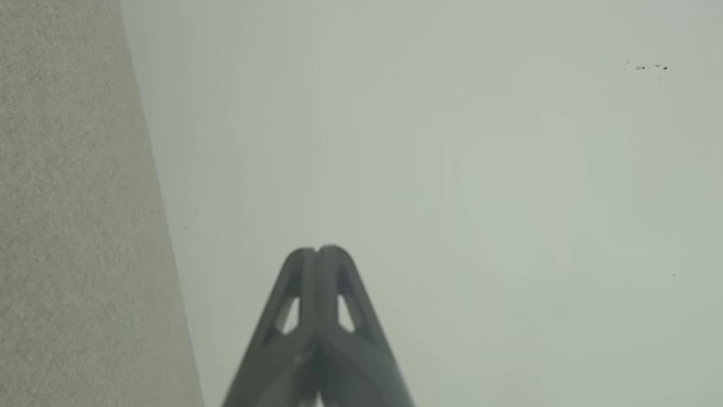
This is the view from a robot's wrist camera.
Who is nearer to the camera, the spot at column 311, row 211 or the spot at column 447, row 37? The spot at column 447, row 37 is closest.
How far is the spot at column 447, row 37 located from the spot at column 581, row 49? I'd say 14.5 centimeters.
Find the real distance, not the image one, between the spot at column 341, row 52 and the spot at column 311, row 211. ~20.4 centimeters
i need the depth for the spot at column 677, row 255 Close to 72.5 centimeters.
The spot at column 581, row 49 — depth? Roughly 57.6 centimeters.
For this image, determine the depth of the spot at column 60, row 65. I'd say 23.6 centimeters.
